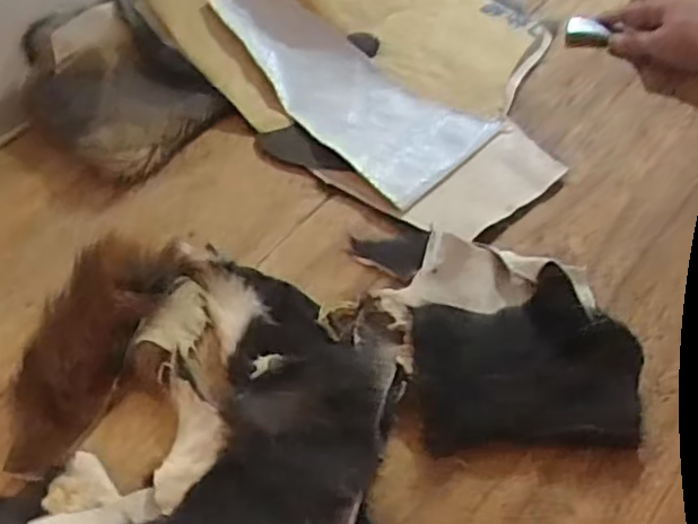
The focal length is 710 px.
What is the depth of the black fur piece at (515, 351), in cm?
45.2
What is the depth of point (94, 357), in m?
0.437
